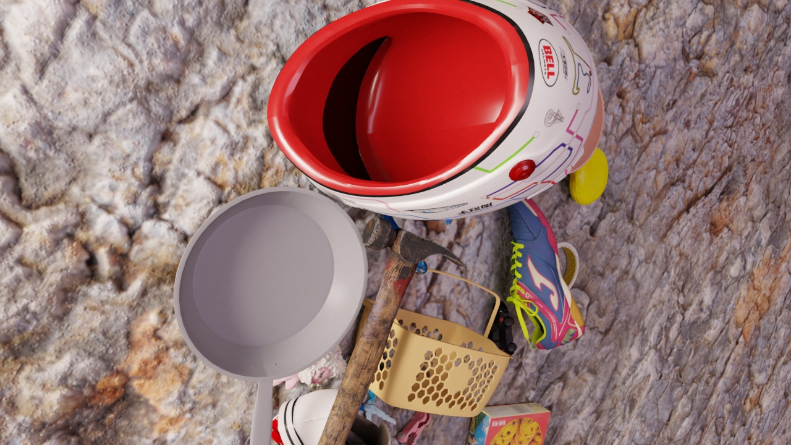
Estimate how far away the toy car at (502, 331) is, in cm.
86.0
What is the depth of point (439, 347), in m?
0.668
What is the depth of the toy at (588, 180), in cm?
89.6
